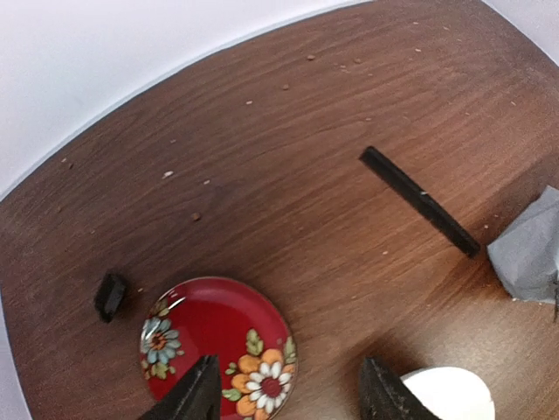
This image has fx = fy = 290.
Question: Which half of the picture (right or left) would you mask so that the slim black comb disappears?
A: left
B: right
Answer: B

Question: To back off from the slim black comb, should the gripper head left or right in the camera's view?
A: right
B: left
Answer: B

